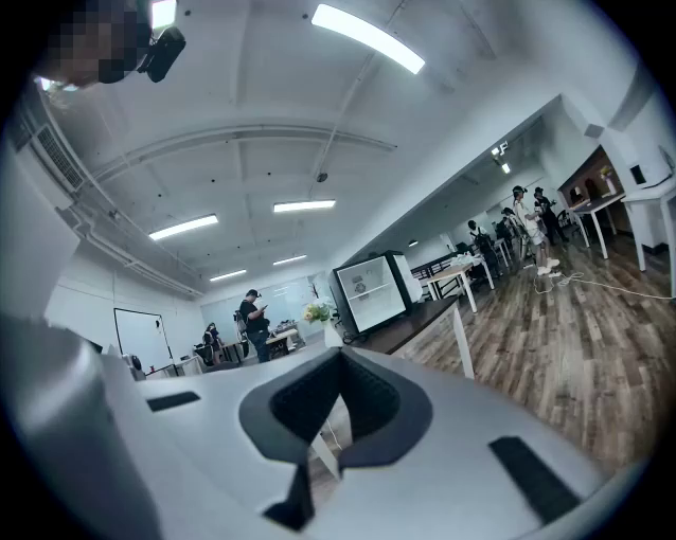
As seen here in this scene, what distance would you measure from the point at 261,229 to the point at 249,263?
5.352 ft

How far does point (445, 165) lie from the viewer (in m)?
2.075

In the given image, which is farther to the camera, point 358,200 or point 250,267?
point 250,267

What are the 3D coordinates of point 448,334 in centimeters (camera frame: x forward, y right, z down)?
(190.2, 156.7, 91.1)

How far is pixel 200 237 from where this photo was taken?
3494 mm

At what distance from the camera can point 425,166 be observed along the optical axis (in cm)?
238.8

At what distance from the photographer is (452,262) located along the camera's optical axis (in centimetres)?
287.5

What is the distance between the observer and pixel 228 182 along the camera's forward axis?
99.47 inches

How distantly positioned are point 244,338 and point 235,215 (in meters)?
2.867

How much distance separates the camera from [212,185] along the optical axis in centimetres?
240.2

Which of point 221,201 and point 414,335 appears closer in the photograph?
point 414,335

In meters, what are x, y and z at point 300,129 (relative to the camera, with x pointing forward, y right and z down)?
(1.870, -0.558, -2.054)

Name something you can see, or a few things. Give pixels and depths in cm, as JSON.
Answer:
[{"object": "shelf", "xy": [368, 293], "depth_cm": 128.2}]

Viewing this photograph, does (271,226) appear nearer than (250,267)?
Yes

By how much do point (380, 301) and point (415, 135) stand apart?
3.150 m

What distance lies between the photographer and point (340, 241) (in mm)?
5469

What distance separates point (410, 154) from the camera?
252.7 centimetres

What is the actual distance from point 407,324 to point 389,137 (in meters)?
3.325
